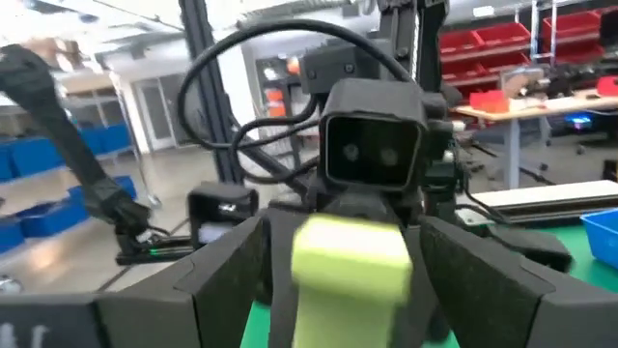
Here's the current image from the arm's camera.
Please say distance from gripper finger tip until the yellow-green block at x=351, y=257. The yellow-green block at x=351, y=257 is located 30 mm from the end effector's fingertips.
